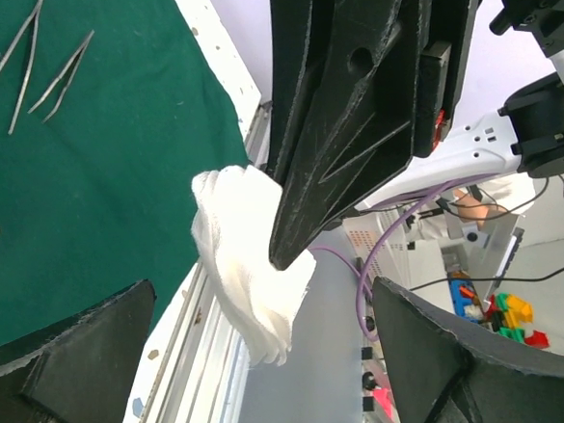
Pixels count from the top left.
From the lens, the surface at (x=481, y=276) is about 79.3cm away.
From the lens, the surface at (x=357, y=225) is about 87.2cm away.
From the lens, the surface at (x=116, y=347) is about 11.1cm away.
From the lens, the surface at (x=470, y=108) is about 71.1cm away.
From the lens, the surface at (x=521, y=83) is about 67.7cm away.
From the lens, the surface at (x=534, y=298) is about 281.0cm away.
